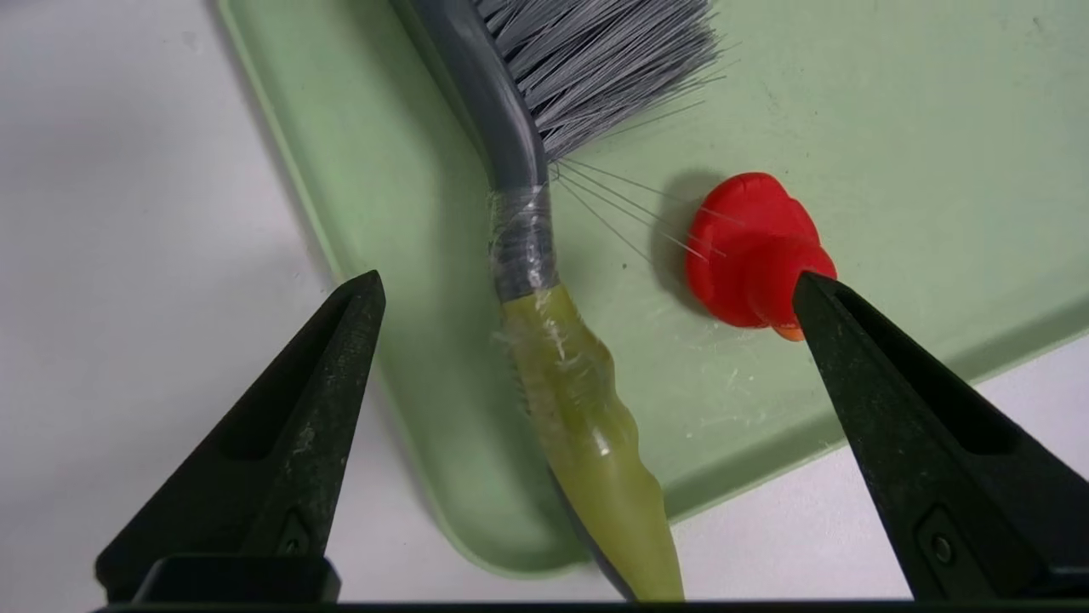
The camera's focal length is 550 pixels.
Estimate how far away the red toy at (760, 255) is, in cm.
17.4
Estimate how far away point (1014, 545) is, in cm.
6.3
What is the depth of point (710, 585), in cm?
20.1
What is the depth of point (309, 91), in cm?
17.0
